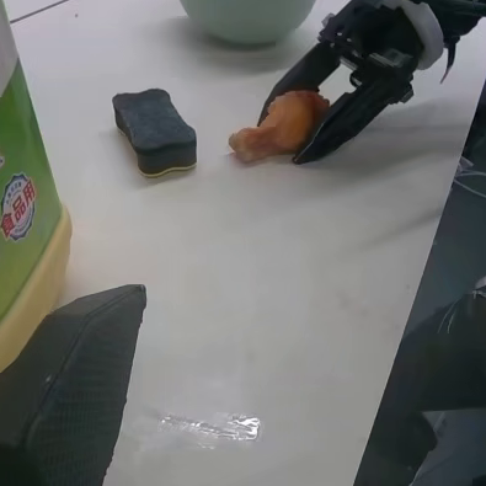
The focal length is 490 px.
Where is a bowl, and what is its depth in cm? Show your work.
Pixel: (273, 9)
Edge pixels: (186, 11), (309, 11)
Size in the image = 309 - 186 = 123 px
Real size ≈ 9.7 cm
Distance = focal length · real size / size in the image = 490 · 9.7 / 123 = 38.6 cm
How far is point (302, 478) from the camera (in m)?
0.195
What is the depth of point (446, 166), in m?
0.336
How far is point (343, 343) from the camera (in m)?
0.238
